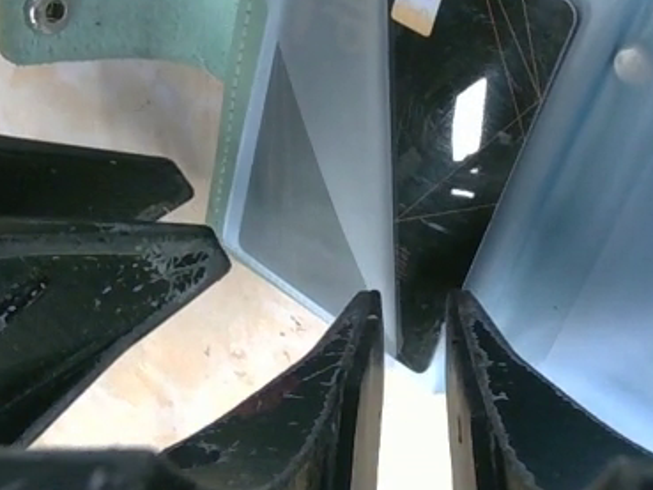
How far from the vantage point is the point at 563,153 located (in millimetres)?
127

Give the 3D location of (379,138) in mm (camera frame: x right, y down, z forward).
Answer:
(10, -20, 145)

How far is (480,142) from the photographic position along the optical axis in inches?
5.23

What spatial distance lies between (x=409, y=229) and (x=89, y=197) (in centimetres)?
7.7

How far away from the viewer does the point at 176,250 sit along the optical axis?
161mm

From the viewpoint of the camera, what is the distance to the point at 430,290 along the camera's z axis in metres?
0.153

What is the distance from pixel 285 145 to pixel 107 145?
72 millimetres

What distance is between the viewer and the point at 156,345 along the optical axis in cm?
24.0

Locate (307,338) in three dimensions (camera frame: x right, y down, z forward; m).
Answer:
(-0.004, 0.024, 0.199)

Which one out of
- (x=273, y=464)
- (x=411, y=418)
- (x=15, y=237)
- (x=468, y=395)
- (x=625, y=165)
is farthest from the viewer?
(x=411, y=418)

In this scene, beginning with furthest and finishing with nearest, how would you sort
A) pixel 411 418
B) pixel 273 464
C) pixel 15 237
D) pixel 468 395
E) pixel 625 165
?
pixel 411 418, pixel 15 237, pixel 625 165, pixel 468 395, pixel 273 464

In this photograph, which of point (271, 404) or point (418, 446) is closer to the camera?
point (271, 404)

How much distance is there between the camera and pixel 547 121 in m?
0.125

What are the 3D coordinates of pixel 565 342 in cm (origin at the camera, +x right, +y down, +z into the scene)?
(4.6, 1.9, 14.3)

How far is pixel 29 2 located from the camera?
0.491ft

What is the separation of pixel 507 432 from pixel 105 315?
4.03 inches

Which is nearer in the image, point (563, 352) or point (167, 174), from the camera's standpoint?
point (563, 352)

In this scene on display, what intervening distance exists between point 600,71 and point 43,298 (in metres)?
0.109

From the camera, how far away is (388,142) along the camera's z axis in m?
0.144

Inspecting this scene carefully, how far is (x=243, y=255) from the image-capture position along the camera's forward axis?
0.615ft

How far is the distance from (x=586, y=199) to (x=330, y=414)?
0.219ft

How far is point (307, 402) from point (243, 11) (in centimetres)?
10.0

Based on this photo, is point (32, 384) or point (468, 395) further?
point (32, 384)
